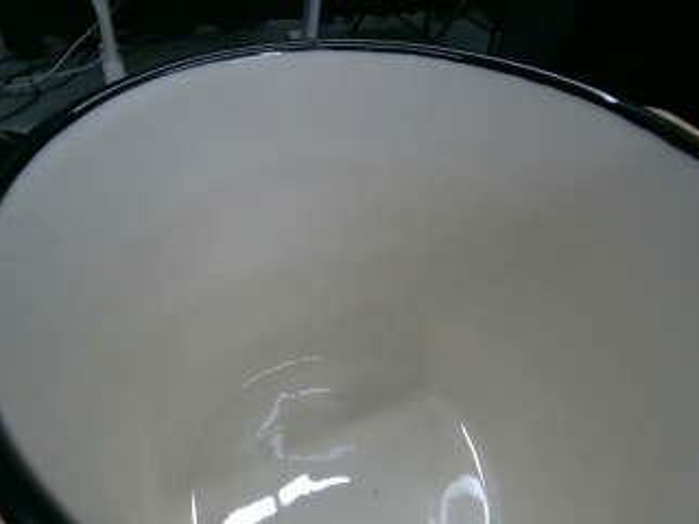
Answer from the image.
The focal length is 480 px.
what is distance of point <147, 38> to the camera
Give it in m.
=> 1.79 m
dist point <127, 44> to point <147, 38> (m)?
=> 0.09 m
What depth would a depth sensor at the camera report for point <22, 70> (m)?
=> 1.48 m
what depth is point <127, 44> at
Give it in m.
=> 1.74 m
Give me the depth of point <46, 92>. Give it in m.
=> 1.42 m
